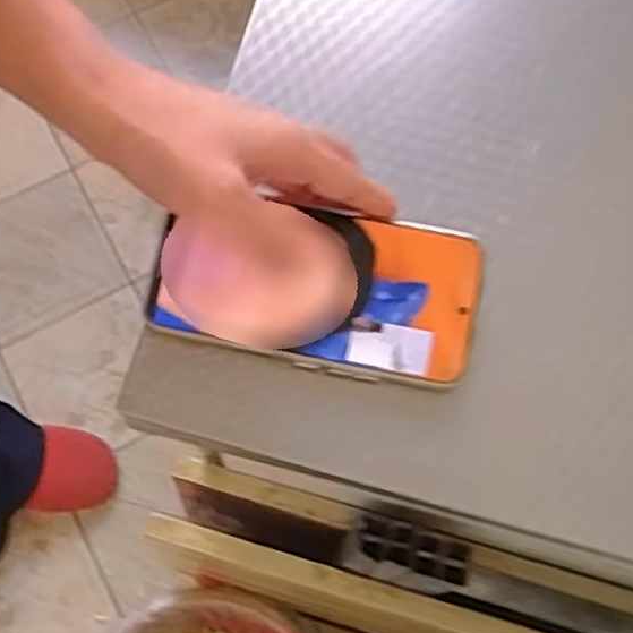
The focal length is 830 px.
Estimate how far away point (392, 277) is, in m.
0.386
